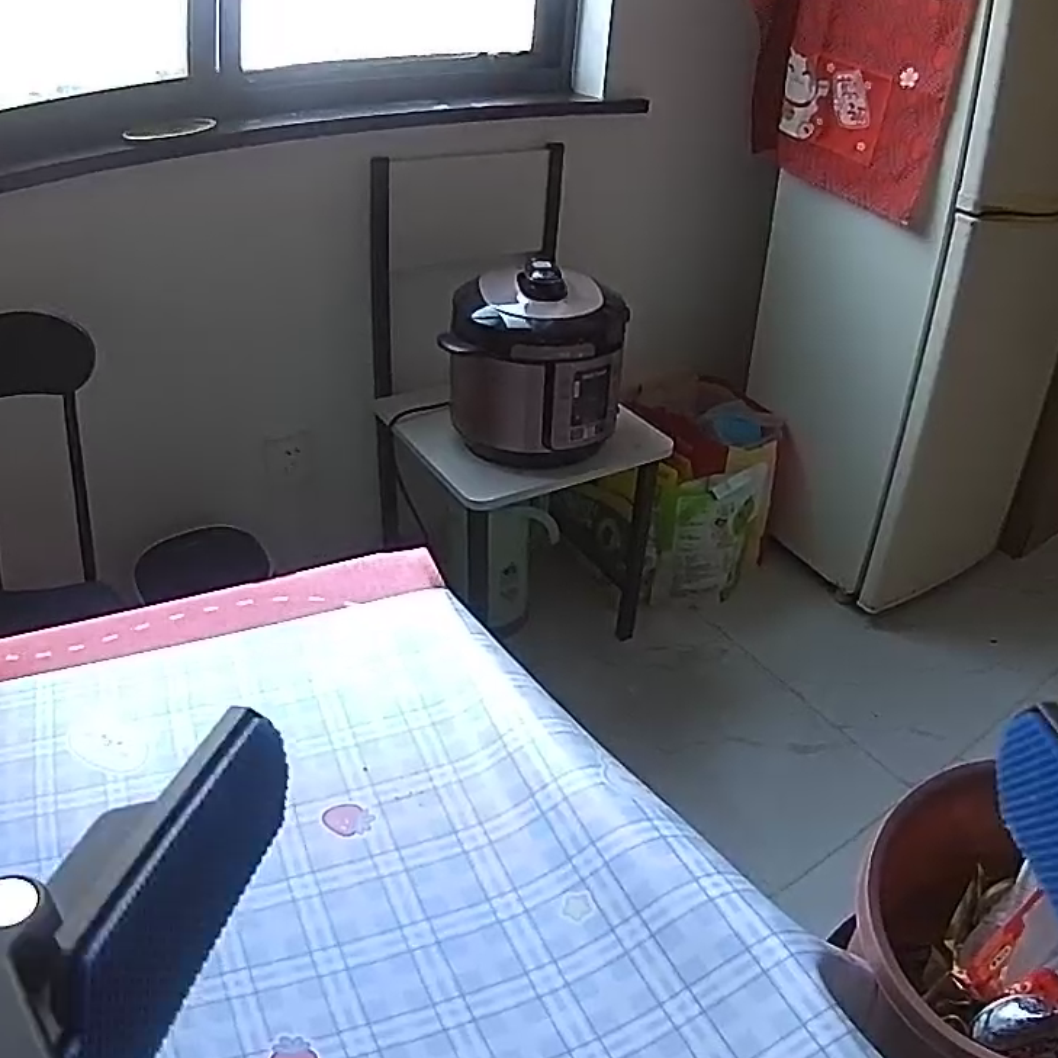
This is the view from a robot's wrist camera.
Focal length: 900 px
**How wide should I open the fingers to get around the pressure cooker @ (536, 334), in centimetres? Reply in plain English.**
The pressure cooker @ (536, 334) has a width of 26.1 centimetres.

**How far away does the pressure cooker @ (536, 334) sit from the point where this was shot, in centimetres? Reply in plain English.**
Relative to the camera, the pressure cooker @ (536, 334) sits at a depth of 124.4 centimetres.

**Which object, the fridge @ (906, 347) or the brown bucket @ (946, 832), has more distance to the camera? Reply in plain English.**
Of the fridge @ (906, 347) and the brown bucket @ (946, 832), the one farther from the camera is the fridge.

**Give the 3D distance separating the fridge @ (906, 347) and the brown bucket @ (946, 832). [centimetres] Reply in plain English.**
As the crow flies, the fridge @ (906, 347) to the brown bucket @ (946, 832) is 109.8 centimetres.

